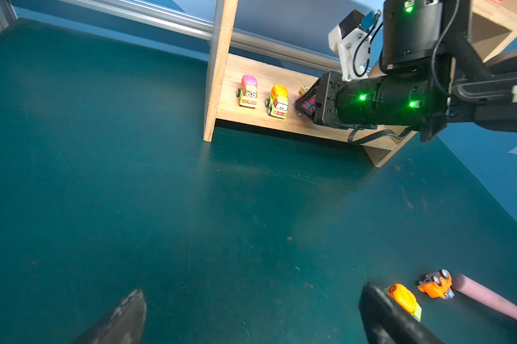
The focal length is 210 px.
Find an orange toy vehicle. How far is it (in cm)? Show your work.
Location: (434, 283)
Edge pixels: (418, 288), (451, 283)
Size in the image = √((451 − 418)² + (288 − 283)²) = 33 px
Actual size ≈ 4.7 cm
Depth = focal length × actual size ÷ size in the image = 210 × 4.7 ÷ 33 = 29.9 cm
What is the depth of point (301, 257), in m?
0.294
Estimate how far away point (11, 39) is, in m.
0.375
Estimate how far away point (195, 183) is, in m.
0.312
